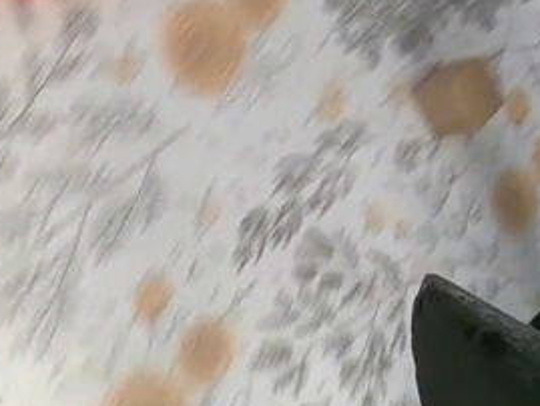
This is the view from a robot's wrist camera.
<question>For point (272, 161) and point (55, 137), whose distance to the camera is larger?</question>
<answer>point (272, 161)</answer>
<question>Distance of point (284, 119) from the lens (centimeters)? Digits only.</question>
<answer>42.7</answer>
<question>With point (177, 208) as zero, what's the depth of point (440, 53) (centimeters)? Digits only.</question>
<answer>9.7</answer>
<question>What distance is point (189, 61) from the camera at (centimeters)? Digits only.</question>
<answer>39.8</answer>
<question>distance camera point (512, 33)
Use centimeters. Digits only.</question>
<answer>52.4</answer>
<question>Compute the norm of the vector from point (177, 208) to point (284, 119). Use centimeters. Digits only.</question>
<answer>7.4</answer>
